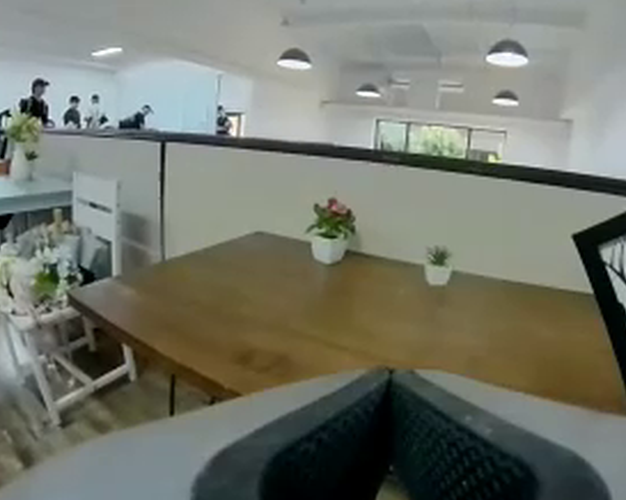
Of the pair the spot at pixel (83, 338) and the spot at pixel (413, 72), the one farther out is the spot at pixel (413, 72).
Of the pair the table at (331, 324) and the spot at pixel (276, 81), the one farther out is the spot at pixel (276, 81).
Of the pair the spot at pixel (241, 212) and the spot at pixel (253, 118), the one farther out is the spot at pixel (253, 118).
